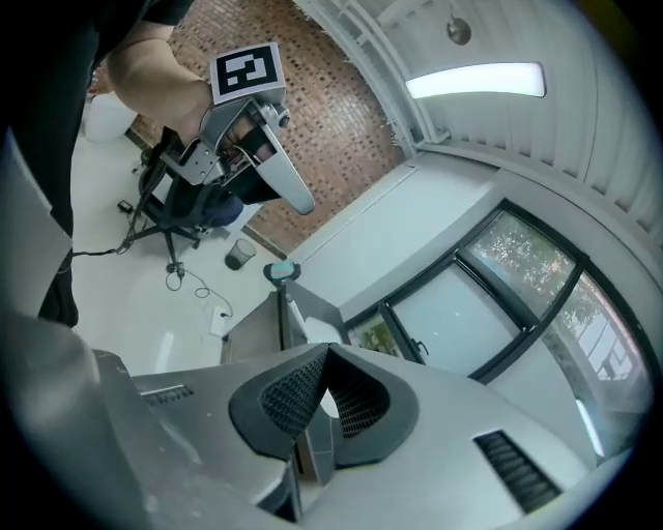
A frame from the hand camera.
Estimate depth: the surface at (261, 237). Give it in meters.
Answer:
3.323 m
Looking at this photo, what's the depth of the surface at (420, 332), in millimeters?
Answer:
1590 mm
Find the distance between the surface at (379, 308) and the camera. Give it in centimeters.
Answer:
186.5 cm
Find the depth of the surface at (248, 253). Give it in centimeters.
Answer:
231.9 cm
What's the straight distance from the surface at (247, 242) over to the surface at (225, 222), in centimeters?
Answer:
50.7 cm
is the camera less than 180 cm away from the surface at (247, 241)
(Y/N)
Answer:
N
